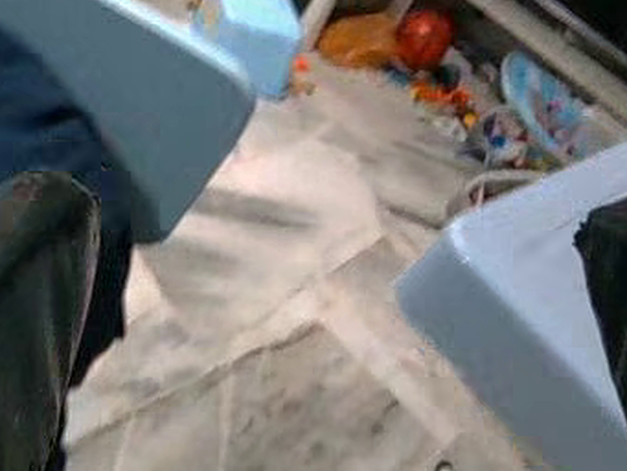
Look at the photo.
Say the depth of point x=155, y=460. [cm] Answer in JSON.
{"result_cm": 99.3}

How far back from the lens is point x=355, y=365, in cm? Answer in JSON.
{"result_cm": 127.1}

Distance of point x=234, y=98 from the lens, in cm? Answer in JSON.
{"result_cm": 54.8}

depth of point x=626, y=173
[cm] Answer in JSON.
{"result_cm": 47.9}

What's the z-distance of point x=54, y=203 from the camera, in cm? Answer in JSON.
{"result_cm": 8.7}

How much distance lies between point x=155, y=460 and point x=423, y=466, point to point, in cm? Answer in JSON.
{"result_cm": 43.4}

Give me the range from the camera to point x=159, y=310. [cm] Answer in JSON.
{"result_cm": 116.9}

